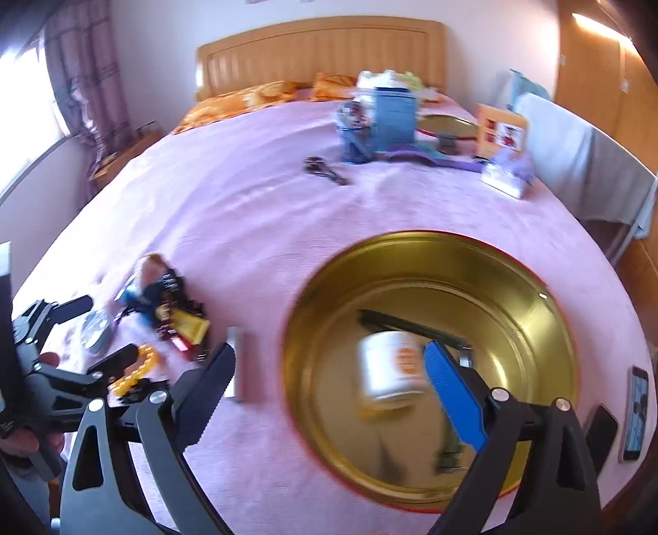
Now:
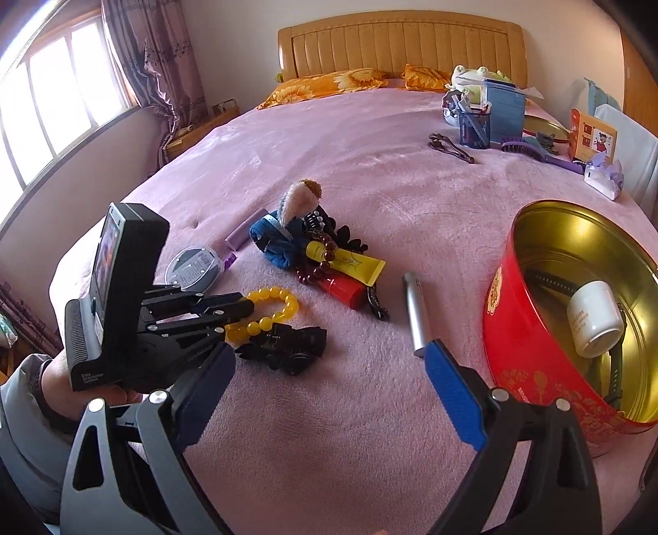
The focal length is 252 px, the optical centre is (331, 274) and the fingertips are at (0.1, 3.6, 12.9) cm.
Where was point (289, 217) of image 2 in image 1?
[143, 286]
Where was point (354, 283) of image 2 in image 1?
[186, 342]
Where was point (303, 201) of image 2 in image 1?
[150, 271]
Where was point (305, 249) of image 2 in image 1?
[156, 312]
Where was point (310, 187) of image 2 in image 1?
[155, 259]
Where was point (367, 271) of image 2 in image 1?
[194, 331]
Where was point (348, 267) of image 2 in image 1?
[182, 328]
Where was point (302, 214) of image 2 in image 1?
[154, 281]
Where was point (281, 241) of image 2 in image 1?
[140, 306]
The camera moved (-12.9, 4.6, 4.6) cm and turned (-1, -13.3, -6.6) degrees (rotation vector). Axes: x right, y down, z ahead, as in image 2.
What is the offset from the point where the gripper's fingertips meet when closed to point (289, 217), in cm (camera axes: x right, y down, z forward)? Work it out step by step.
Same point in image 1: (143, 286)
Lens distortion: too large to triangulate
Depth by eye ≈ 24.9 cm
Right of the camera ≈ -4.3 cm
Down from the camera ≈ -5.8 cm
From the fingertips = (right, down, depth) - fingertips = (-4.3, -5.8, 24.9) - (0.1, 3.6, 12.9) = (-4.4, -9.4, 12.0) cm
Is that point where the fingertips would close? no
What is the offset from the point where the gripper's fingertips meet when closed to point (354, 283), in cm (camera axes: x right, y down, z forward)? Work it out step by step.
Same point in image 1: (186, 342)
Lens distortion: too large to triangulate
Depth by eye ≈ 22.5 cm
Right of the camera = (x - centre x) × depth / focal length = (354 - 331) × 22.5 / 252 = 2.1 cm
Down from the camera = (y - centre y) × depth / focal length = (283 - 274) × 22.5 / 252 = 0.8 cm
From the fingertips = (right, down, depth) - fingertips = (2.1, 0.8, 22.5) - (0.1, 3.6, 12.9) = (2.0, -2.8, 9.6) cm
Is that point where the fingertips would close? no
